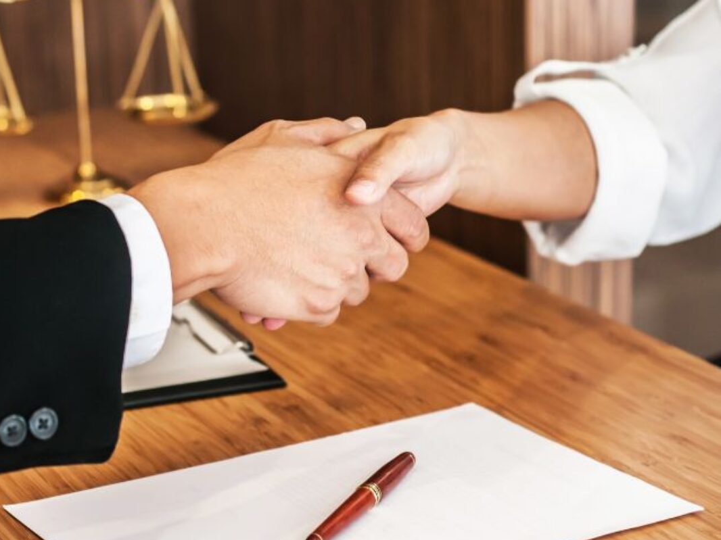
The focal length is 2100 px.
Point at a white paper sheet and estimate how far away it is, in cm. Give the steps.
Location: (427, 505)
Opposite edges: (11, 505), (696, 505)
Span in the image = 696 - 11 = 685 px
True span: about 38.4 cm
Distance from the camera = focal length * true span / span in the image = 2100 * 38.4 / 685 = 117.7 cm
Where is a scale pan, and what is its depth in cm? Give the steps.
Location: (168, 109)
Opposite edges: (118, 107), (216, 109)
Span in the image = sqrt((216 - 118)^2 + (109 - 107)^2) = 98 px
True span: about 8.1 cm
Distance from the camera = focal length * true span / span in the image = 2100 * 8.1 / 98 = 173.6 cm
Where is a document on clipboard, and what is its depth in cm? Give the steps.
Location: (197, 363)
Opposite edges: (122, 378), (254, 353)
Span in the image = sqrt((254 - 122)^2 + (378 - 353)^2) = 134 px
True span: about 8.6 cm
Distance from the camera = focal length * true span / span in the image = 2100 * 8.6 / 134 = 134.8 cm
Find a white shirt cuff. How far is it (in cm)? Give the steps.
Location: (615, 168)
Opposite edges: (586, 63), (617, 257)
Span in the image = sqrt((617 - 586)^2 + (257 - 63)^2) = 196 px
True span: about 13.5 cm
Distance from the camera = focal length * true span / span in the image = 2100 * 13.5 / 196 = 144.6 cm
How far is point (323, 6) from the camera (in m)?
1.715
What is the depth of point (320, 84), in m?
1.750
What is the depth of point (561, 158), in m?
1.421
